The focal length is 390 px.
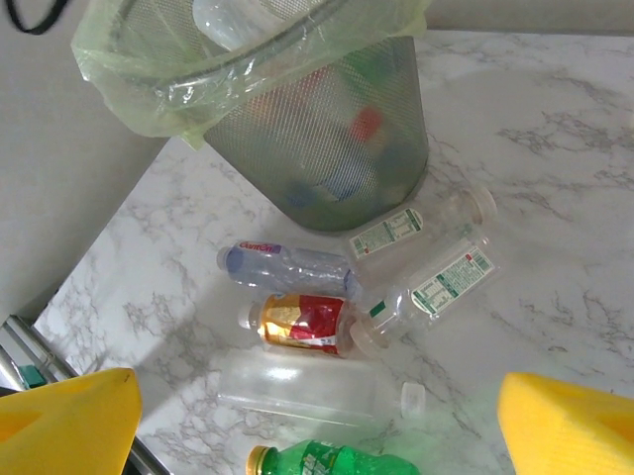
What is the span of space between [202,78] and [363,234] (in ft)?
0.745

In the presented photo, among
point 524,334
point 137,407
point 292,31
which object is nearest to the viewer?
point 137,407

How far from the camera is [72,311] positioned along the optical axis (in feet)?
2.039

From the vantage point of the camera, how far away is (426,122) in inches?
20.62

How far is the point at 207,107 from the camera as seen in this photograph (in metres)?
0.273

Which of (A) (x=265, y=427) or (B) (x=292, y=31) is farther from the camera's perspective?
(A) (x=265, y=427)

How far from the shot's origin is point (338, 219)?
450 millimetres

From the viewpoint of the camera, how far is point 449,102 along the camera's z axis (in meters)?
0.523

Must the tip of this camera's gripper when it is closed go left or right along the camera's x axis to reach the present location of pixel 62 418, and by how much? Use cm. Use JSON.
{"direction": "left", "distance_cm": 4.5}

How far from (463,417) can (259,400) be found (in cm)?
21.2

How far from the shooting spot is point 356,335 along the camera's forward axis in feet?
1.279

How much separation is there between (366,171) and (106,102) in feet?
0.757

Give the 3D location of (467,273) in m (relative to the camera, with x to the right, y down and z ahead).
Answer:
(0.133, 0.029, 0.345)

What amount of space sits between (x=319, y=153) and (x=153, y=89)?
14.0cm

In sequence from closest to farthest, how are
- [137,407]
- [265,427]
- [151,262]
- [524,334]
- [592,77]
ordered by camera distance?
[137,407], [524,334], [265,427], [592,77], [151,262]

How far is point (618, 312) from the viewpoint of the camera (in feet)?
1.139

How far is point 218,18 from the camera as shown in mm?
357

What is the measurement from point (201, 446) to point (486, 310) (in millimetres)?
347

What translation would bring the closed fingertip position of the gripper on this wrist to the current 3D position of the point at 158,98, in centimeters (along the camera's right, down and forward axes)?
(-10.9, -13.4, 17.2)

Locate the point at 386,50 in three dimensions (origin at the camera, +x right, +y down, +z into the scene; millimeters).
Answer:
(54, -145, 297)

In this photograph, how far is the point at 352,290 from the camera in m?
0.424

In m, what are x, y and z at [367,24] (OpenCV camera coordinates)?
(0.033, -0.141, 0.252)

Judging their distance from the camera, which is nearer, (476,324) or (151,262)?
(476,324)

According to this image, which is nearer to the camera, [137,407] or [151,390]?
[137,407]

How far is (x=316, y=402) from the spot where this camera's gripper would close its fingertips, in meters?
0.338

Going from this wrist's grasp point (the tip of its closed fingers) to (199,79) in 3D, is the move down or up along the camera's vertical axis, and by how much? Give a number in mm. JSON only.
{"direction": "up", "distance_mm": 141}

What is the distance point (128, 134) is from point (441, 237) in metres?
0.632
